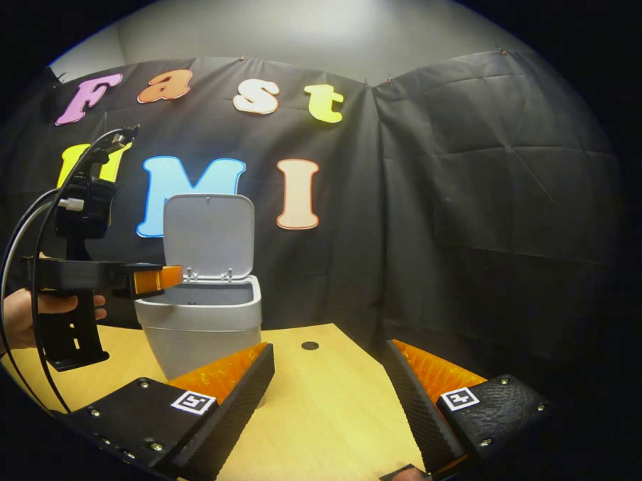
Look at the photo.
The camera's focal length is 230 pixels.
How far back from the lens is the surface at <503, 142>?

55.1 centimetres or so.

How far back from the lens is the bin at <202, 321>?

27.7 centimetres or so.

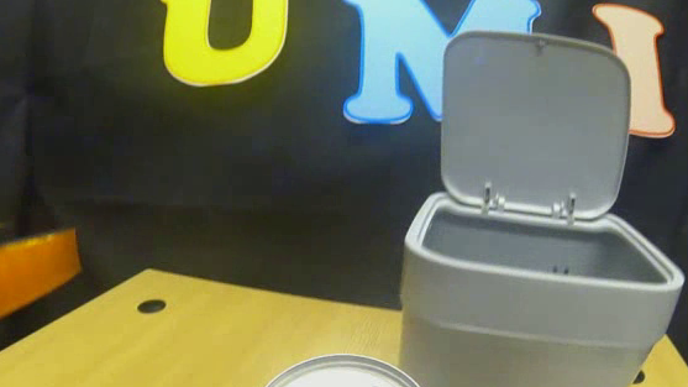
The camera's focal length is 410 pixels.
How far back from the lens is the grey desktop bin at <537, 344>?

21.3 centimetres or so.

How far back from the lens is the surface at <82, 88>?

73.0 centimetres or so.

